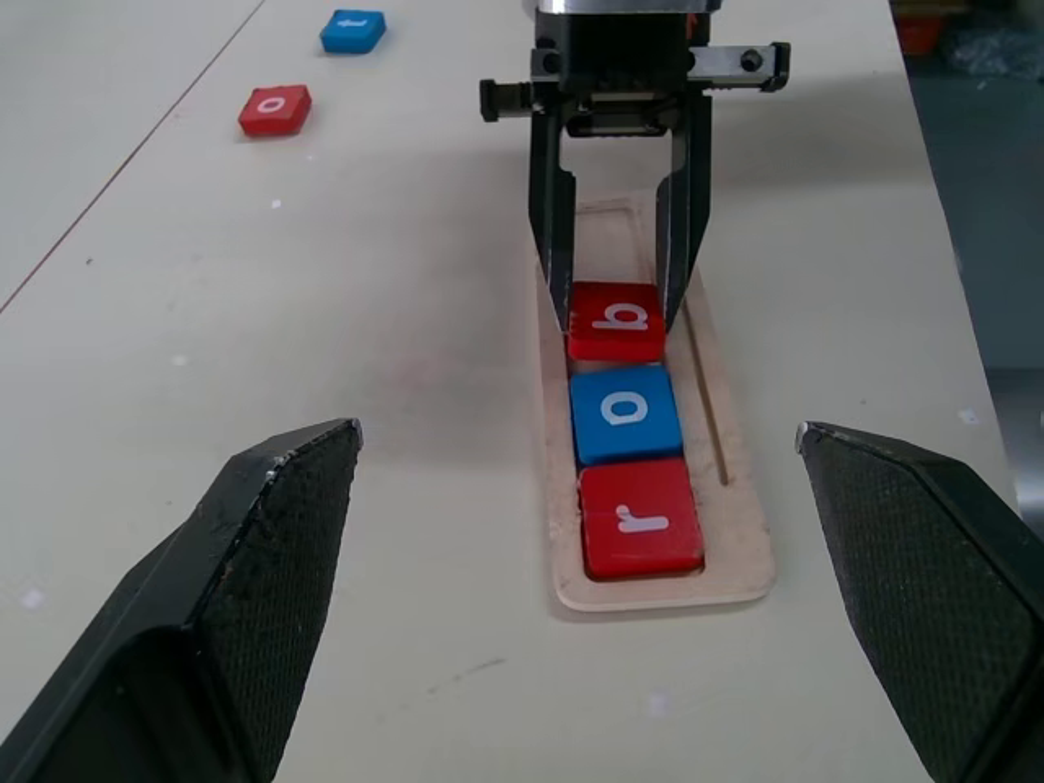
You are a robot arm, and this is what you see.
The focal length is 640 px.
**Horizontally in the photo, is the path from the pale wood tray seen at <614, 229> to the small red letter block seen at <278, 110> to the right or to the left?**
Left

**When the blue block seen at <625, 415> is moved to the pale wood tray seen at <614, 229>, is the motion up or down in the image?**
Up

**Is the small red letter block seen at <278, 110> narrower than a width of 2 centimetres? Answer yes or no.**
No

**Looking at the gripper camera image, is the blue block seen at <625, 415> narrower than 2 centimetres? Answer yes or no.**
No

**Toward which side of the frame must the blue block seen at <625, 415> be moved to get to the small red letter block seen at <278, 110>? Say left or right.**
Left

**If the blue block seen at <625, 415> were pushed to the small red letter block seen at <278, 110>, would it move closer to the viewer or farther from the viewer?**
Farther

